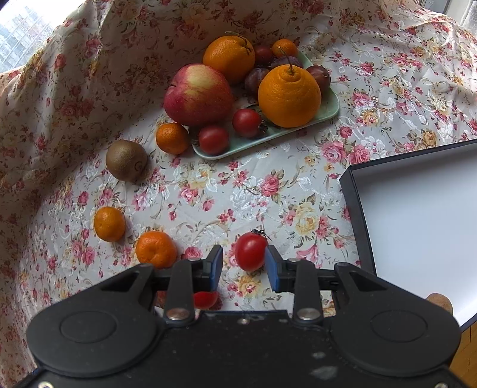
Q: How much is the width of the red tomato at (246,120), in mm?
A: 31mm.
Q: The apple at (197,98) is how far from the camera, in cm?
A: 20.4cm.
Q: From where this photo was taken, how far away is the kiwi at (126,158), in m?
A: 0.232m.
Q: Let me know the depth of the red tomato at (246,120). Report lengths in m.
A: 0.230m.
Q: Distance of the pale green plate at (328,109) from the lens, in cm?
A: 24.6cm.
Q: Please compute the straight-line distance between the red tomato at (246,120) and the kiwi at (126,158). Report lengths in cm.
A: 14.5cm.
